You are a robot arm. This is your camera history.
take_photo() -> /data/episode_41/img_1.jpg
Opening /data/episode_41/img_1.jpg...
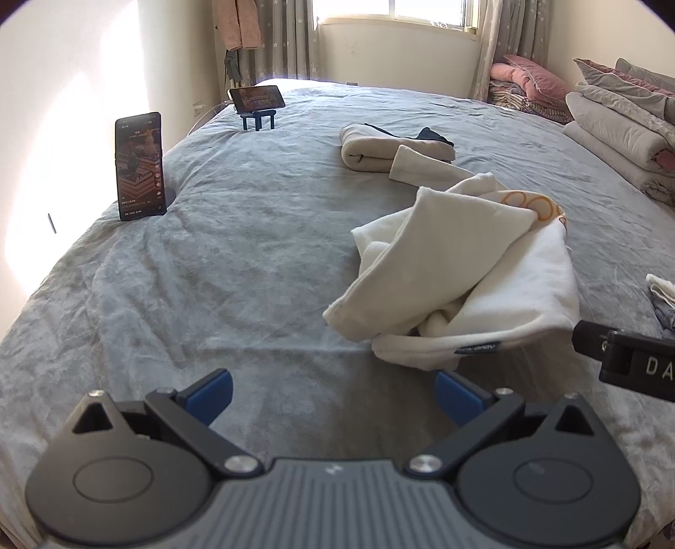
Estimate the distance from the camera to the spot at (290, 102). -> 92.4 centimetres
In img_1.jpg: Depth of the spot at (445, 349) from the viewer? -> 18.4 centimetres
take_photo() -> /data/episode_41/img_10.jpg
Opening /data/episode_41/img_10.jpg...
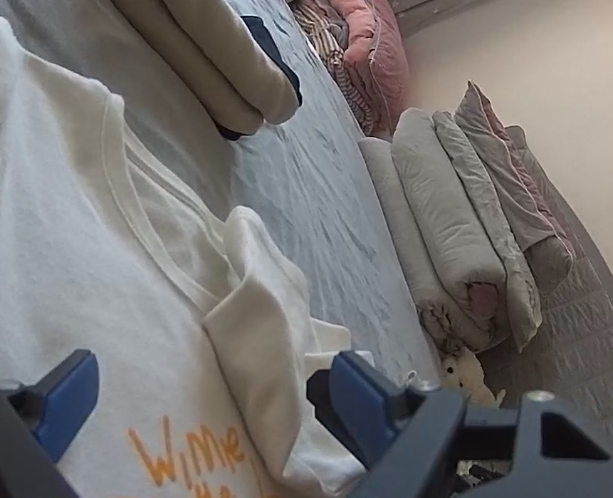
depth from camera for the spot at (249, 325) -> 24.9 centimetres
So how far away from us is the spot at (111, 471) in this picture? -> 14.8 centimetres
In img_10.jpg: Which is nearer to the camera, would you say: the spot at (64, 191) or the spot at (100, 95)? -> the spot at (64, 191)
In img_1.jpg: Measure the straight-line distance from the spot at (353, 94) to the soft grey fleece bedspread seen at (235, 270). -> 113.5 centimetres
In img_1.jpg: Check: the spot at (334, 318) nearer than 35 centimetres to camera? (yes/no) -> yes
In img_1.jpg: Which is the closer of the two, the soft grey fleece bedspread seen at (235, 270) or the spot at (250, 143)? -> the soft grey fleece bedspread seen at (235, 270)
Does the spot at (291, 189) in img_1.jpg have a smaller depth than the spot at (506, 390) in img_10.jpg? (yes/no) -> yes
